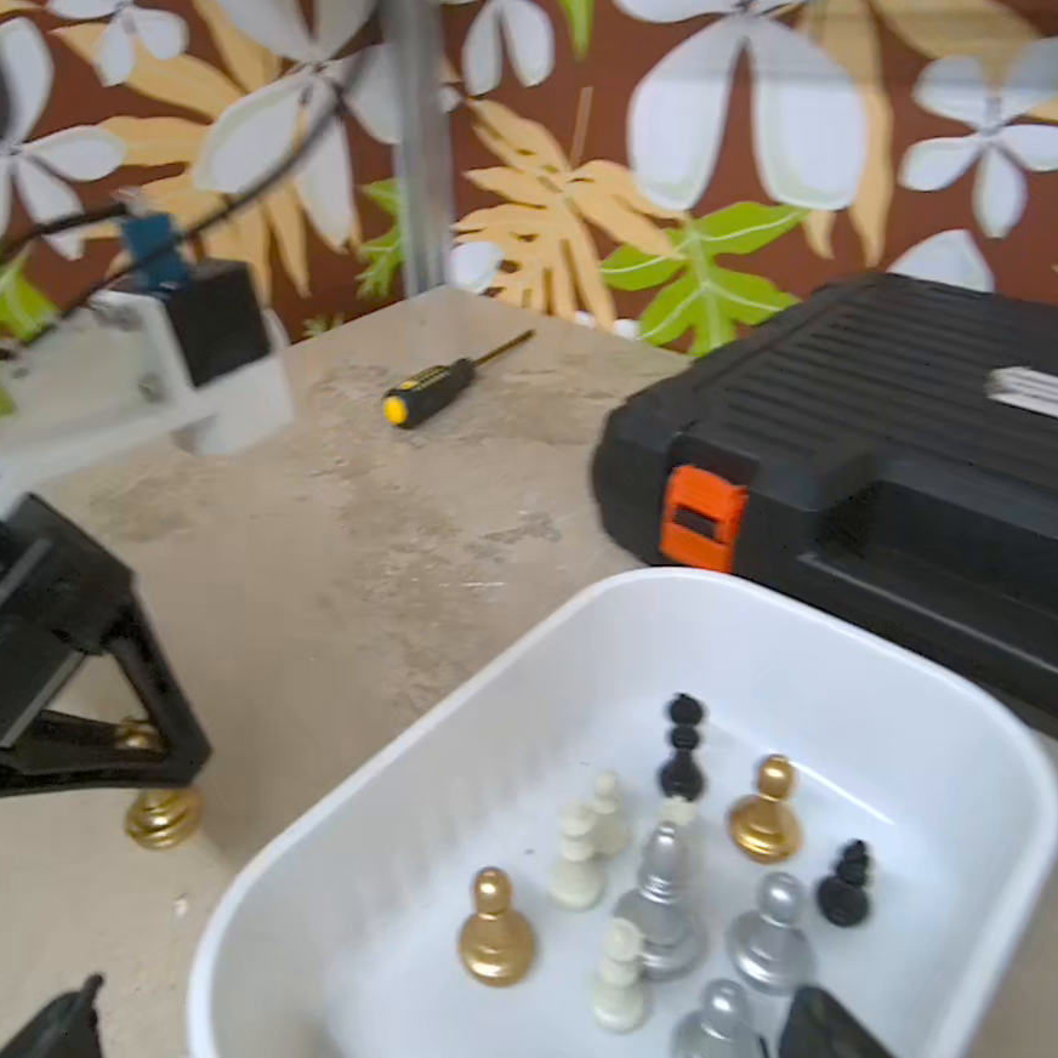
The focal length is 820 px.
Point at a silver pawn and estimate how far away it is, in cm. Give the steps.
Position in the image: (767, 939)
Edges: (762, 880), (776, 994)
Span in the image = √((776 - 762)² + (994 - 880)²) = 115 px
Real span ≈ 3.5 cm
Depth = focal length · real span / span in the image = 820 · 3.5 / 115 = 25.0 cm
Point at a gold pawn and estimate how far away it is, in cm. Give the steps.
Position in the image: (499, 939)
Edges: (496, 868), (496, 987)
Span in the image = 987 - 868 = 119 px
Real span ≈ 4.0 cm
Depth = focal length · real span / span in the image = 820 · 4.0 / 119 = 27.6 cm
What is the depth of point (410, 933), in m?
0.287
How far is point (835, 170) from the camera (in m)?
0.550
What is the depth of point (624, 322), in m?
0.733
